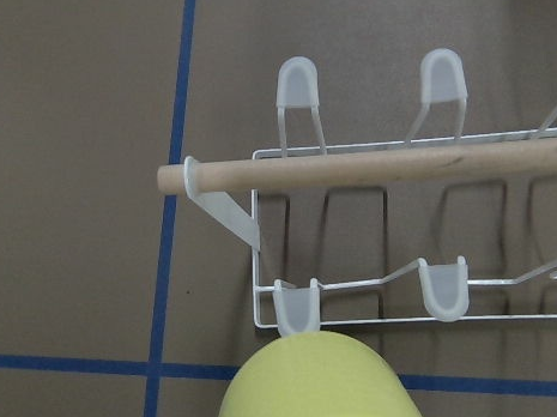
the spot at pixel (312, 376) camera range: 15.4 centimetres
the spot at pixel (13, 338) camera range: 42.8 centimetres
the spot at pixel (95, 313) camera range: 42.3 centimetres
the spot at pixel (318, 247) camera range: 40.4 centimetres
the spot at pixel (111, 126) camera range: 45.7 centimetres
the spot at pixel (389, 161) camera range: 23.5 centimetres
